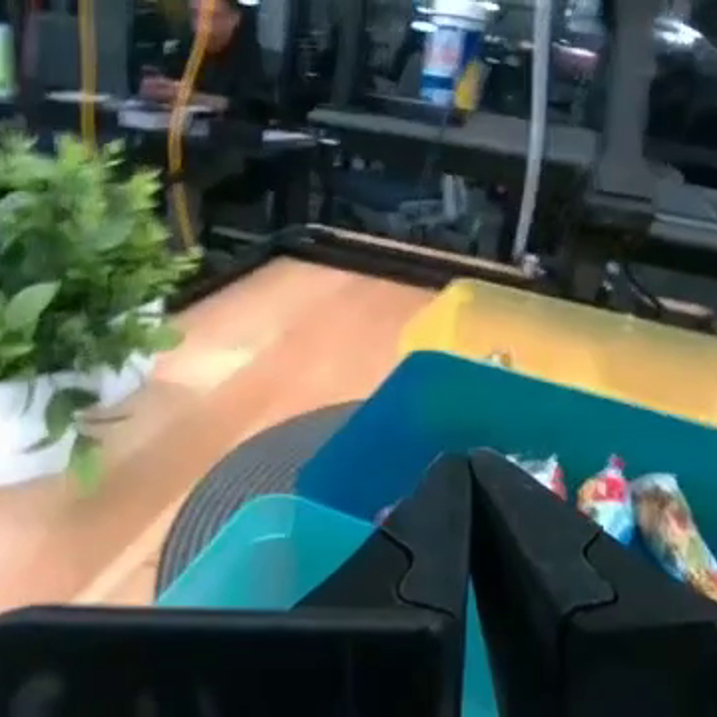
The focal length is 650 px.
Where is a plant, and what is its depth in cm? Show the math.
Location: (2, 281)
Edges: (14, 379), (20, 136)
Size in pixels = √((20 − 14)² + (379 − 136)²) = 243 px
True size ≈ 12.8 cm
Depth = focal length × true size / size in pixels = 650 × 12.8 / 243 = 34.2 cm
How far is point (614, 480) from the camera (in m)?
0.37
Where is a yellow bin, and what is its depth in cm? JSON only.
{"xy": [670, 369], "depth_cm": 56.4}
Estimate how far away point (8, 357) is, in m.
0.30
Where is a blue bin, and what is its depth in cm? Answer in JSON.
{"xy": [453, 405], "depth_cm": 43.8}
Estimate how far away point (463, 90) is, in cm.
114.4
